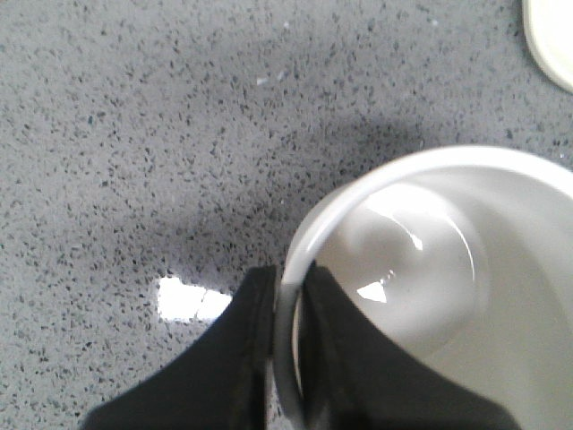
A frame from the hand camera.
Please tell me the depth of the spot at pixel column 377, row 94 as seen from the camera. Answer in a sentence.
From the viewpoint of this photo, the spot at pixel column 377, row 94 is 7.5 inches away.
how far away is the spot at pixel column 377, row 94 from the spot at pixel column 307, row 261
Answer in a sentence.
Measured point to point, the spot at pixel column 307, row 261 and the spot at pixel column 377, row 94 are 4.3 inches apart.
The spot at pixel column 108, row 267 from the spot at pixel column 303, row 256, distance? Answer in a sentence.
From the spot at pixel column 108, row 267 to the spot at pixel column 303, row 256 it is 4.7 inches.
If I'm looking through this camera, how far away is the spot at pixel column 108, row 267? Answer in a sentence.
The distance between the camera and the spot at pixel column 108, row 267 comes out to 7.5 inches.
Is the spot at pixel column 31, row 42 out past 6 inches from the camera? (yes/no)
Yes
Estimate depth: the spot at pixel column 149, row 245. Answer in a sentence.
Measured from the camera, the spot at pixel column 149, row 245 is 7.5 inches away.
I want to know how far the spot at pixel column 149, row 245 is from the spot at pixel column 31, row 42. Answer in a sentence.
The straight-line distance between the spot at pixel column 149, row 245 and the spot at pixel column 31, row 42 is 3.9 inches.
